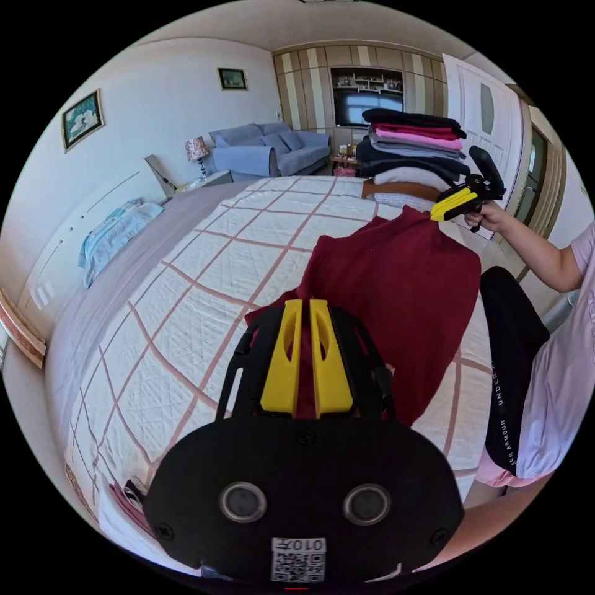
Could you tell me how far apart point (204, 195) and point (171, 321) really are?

about 109 centimetres

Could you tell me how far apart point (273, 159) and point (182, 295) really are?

about 196 centimetres

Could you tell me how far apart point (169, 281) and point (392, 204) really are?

about 85 centimetres

